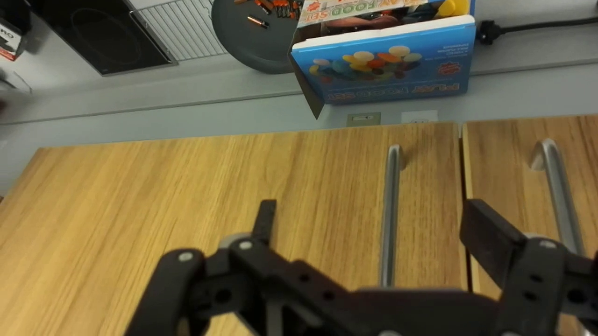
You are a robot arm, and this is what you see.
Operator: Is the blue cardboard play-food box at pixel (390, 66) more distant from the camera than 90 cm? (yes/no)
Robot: no
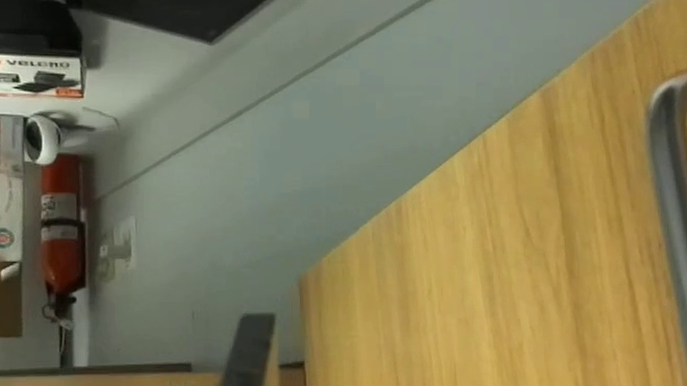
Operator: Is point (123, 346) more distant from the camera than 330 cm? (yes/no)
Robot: no
